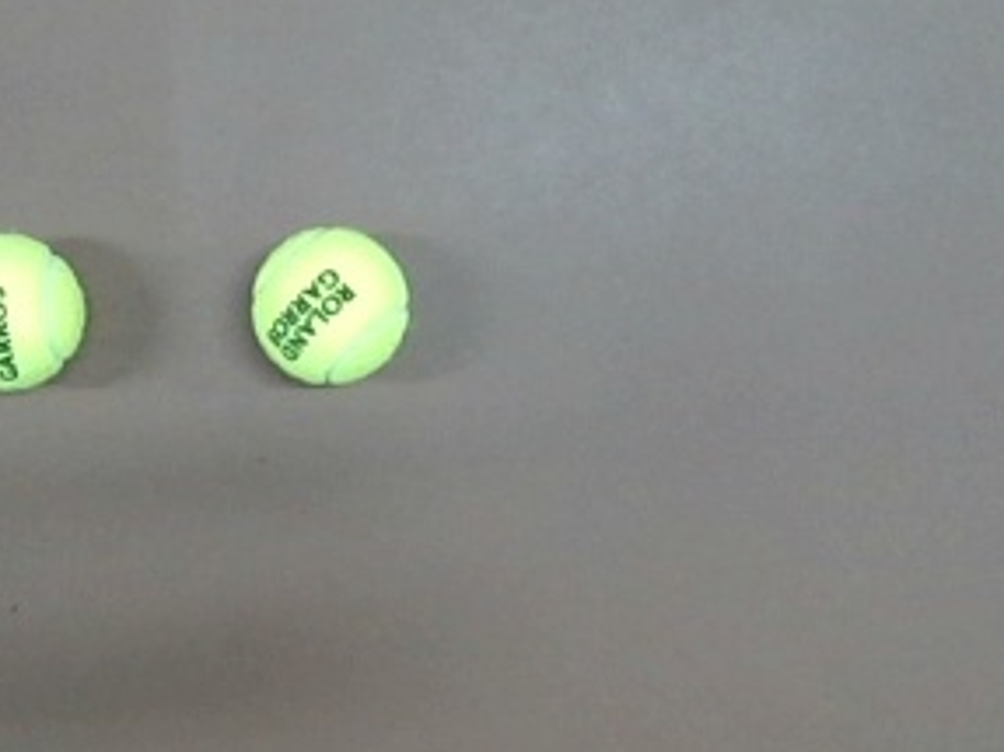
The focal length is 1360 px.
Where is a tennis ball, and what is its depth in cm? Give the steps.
Pixel: (327, 288)
Edge pixels: (253, 306), (407, 306)
Size in the image = 407 - 253 = 154 px
Real size ≈ 6.5 cm
Distance = focal length · real size / size in the image = 1360 · 6.5 / 154 = 57.4 cm
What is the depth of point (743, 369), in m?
0.635
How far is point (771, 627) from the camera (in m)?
0.654
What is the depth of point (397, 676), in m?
0.654
